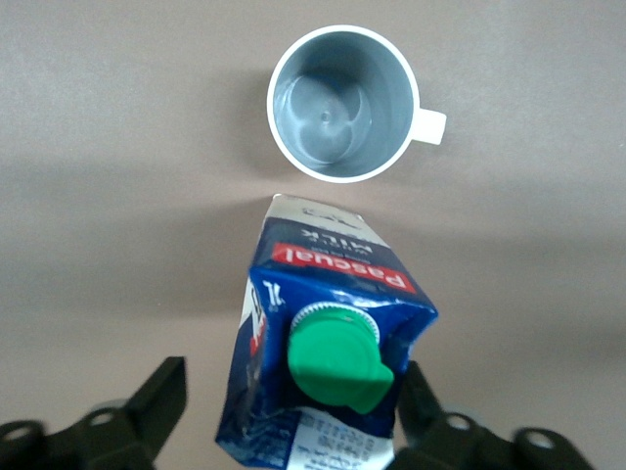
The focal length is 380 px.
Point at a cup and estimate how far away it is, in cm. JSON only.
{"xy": [341, 102], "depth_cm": 29.0}
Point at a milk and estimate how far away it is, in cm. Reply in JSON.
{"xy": [327, 295], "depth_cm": 12.3}
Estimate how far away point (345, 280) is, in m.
0.133
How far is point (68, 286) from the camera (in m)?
0.315
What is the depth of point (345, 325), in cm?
11.7
